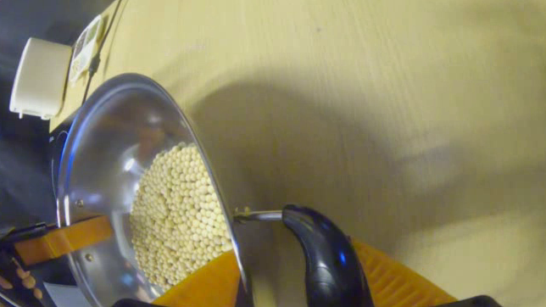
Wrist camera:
Query: Quick one: depth of the pot at column 114, row 136? Answer in a sentence.
Result: The camera is 216 millimeters from the pot at column 114, row 136.
Query: The surface at column 375, row 269 is how far from the camera? Tell me briefly.
Result: 101 millimeters or so.
Query: I'm trying to figure out if the surface at column 495, row 219 or the surface at column 348, row 10 is closer to the camera. Which? Answer in a sentence.
Result: It's the surface at column 495, row 219.
Query: Between the surface at column 495, row 219 and the pot at column 114, row 136, how far is it? Tell me briefly.
Result: About 315 millimeters apart.
Query: Tell me the distance from the viewpoint to the surface at column 363, row 173. Tell me briefly.
Result: 189 millimeters or so.
Query: distance from camera to the surface at column 410, row 160? Tell me briefly.
Result: Roughly 172 millimeters from the viewpoint.
Query: How far from the camera would you say the surface at column 419, row 67 is? Answer in a sentence.
Result: It's 168 millimeters away.
